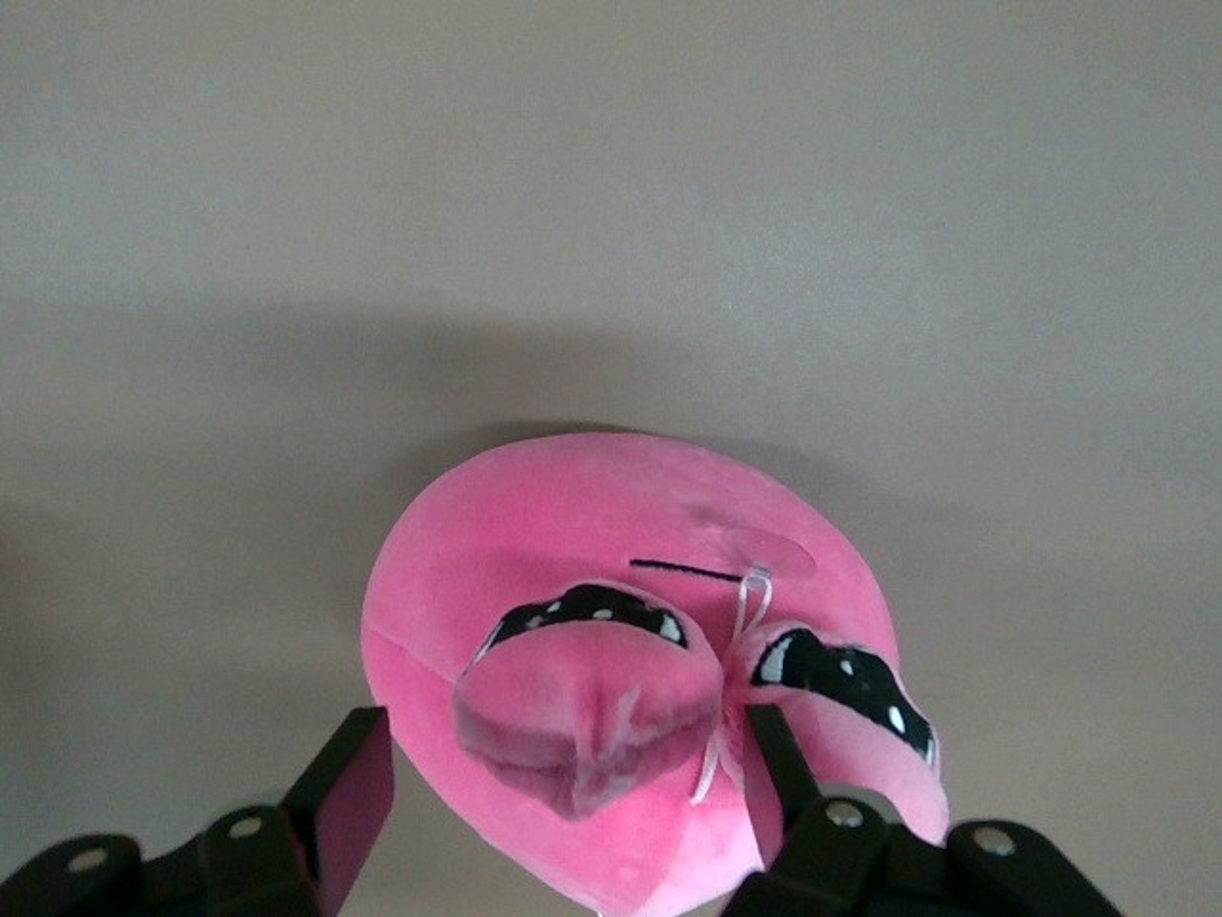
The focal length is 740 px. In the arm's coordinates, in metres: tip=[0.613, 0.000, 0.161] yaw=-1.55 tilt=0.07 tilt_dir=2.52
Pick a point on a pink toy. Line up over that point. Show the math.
Pink toy: pixel (587, 597)
Spot straight below the gripper: (566, 730)
Offset right in the image: about 0.005 m
Offset up in the image: about 0.028 m
Image right, in the arm's axes = (cos(yaw), sin(yaw)) = (cos(-1.55), sin(-1.55)) = (0.021, -1.000)
Image up, in the arm's axes = (-sin(yaw), cos(yaw)) = (1.000, 0.021)
Move = offset right * image right + offset up * image up = 0.005 * (0.021, -1.000) + 0.028 * (1.000, 0.021) = (0.028, -0.004) m
Target = tip + move = (0.613, 0.000) + (0.028, -0.004) = (0.641, -0.004) m
Distance to move = sqrt(0.028^2 + (-0.004)^2) = 0.028 m
Lined up already (within 0.02 m)? 0.028 >= 0.02, so no
